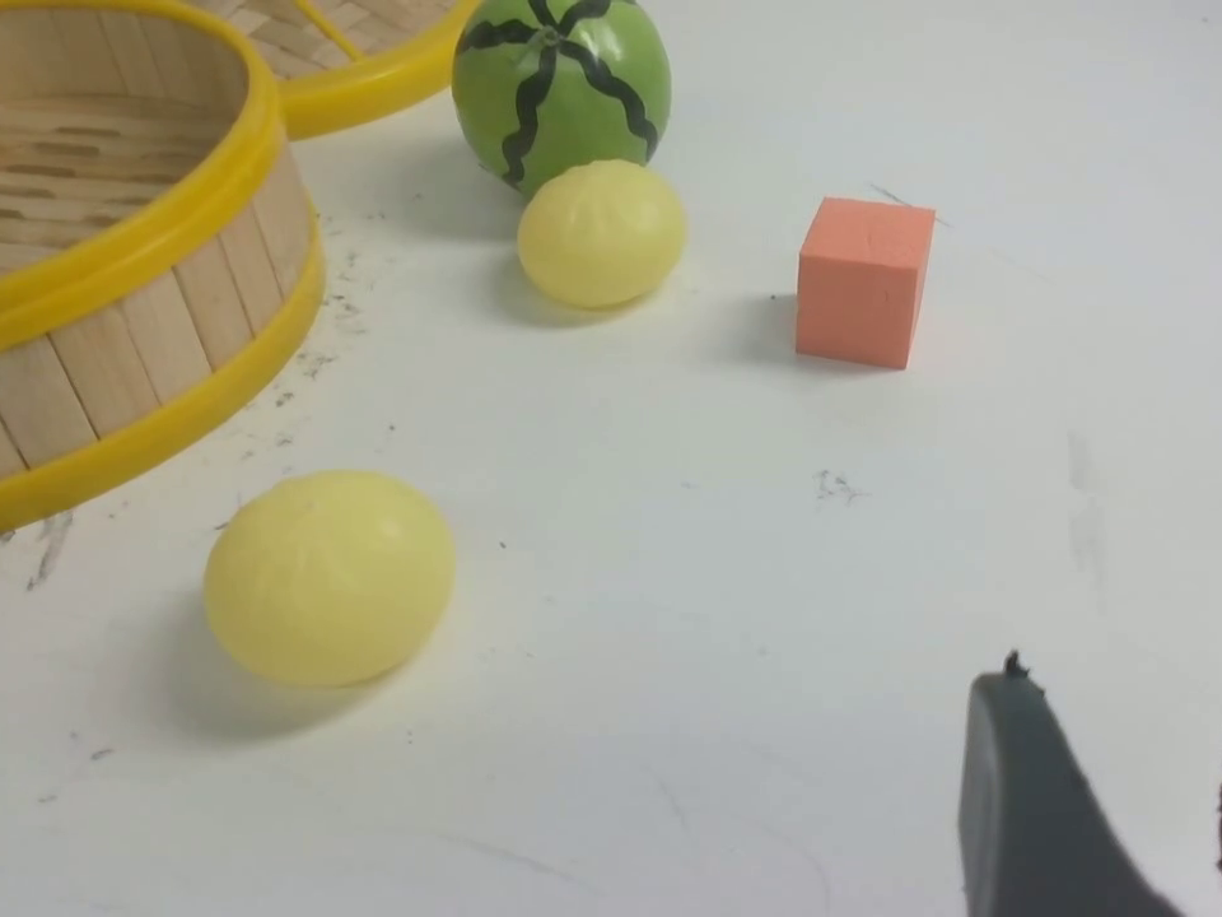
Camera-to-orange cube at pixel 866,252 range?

Looks like 323 millimetres.

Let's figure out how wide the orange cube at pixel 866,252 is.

I'd estimate 35 millimetres.

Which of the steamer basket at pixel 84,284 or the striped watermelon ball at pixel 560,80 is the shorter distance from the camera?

The steamer basket is closer.

